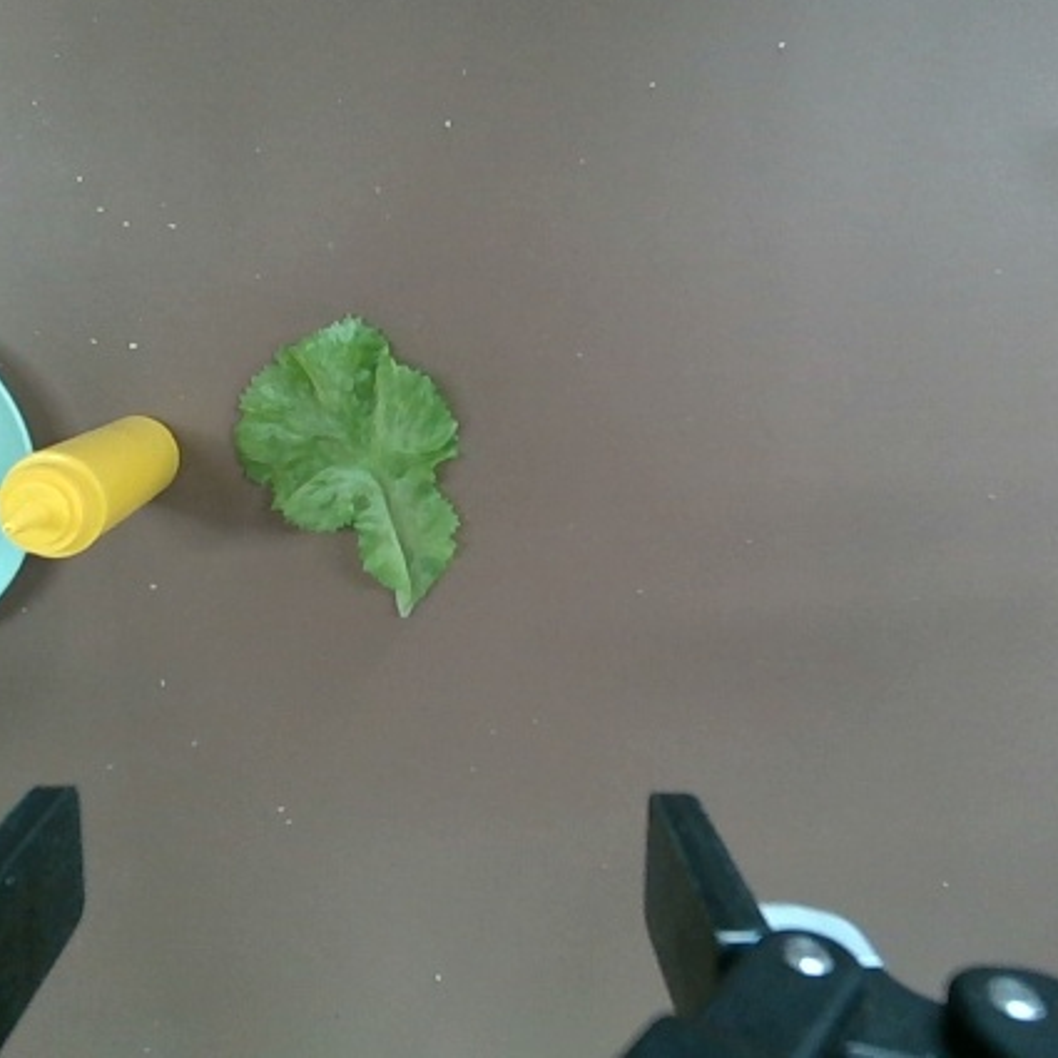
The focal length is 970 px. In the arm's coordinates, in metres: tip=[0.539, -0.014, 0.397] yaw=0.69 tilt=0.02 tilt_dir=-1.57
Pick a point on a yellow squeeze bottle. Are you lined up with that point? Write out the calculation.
Yellow squeeze bottle: at (68, 491)
Where the gripper would land: (421, 478)
Offset right in the picture ≈ -0.147 m
Offset up in the picture ≈ 0.016 m
Picture right, in the arm's axes = (cos(yaw), sin(yaw)) = (cos(0.69), sin(0.69)) = (0.771, 0.637)
Picture up, in the arm's axes = (-sin(yaw), cos(yaw)) = (-0.637, 0.771)
Move = offset right · picture right + offset up · picture up = -0.147 · (0.771, 0.637) + 0.016 · (-0.637, 0.771) = (-0.124, -0.081) m
Target = tip + move = (0.539, -0.014) + (-0.124, -0.081) = (0.415, -0.095) m
Distance to move = √((-0.124)² + (-0.081)²) = 0.148 m
Lined up (within 0.02 m)? 0.148 ≥ 0.02, so no
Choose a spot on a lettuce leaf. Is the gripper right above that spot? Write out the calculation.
Lettuce leaf: at (344, 429)
Where the gripper would land: (421, 478)
Offset right in the picture ≈ -0.043 m
Offset up in the picture ≈ 0.029 m
Picture right, in the arm's axes = (cos(yaw), sin(yaw)) = (cos(0.69), sin(0.69)) = (0.771, 0.637)
Picture up, in the arm's axes = (-sin(yaw), cos(yaw)) = (-0.637, 0.771)
Move = offset right · picture right + offset up · picture up = -0.043 · (0.771, 0.637) + 0.029 · (-0.637, 0.771) = (-0.052, -0.005) m
Target = tip + move = (0.539, -0.014) + (-0.052, -0.005) = (0.487, -0.019) m
Distance to move = √((-0.052)² + (-0.005)²) = 0.052 m
Lined up (within 0.02 m)? 0.052 ≥ 0.02, so no
